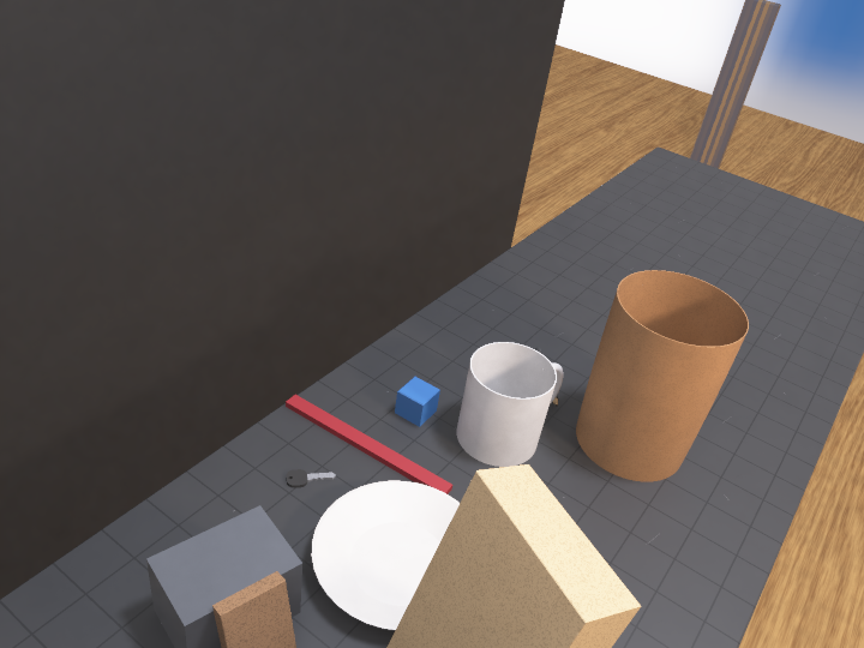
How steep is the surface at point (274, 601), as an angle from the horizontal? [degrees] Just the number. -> 74
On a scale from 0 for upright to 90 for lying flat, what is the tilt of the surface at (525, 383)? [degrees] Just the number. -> 0
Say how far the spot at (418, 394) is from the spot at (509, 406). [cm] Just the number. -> 12
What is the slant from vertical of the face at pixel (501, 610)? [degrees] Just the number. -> 15
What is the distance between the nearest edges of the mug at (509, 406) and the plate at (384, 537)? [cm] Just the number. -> 8
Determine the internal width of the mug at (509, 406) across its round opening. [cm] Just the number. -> 9
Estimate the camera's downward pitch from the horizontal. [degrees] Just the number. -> 36
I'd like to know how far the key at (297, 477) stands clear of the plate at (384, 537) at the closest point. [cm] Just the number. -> 4
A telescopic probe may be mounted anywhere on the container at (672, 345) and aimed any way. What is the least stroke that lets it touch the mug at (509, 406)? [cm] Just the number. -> 3
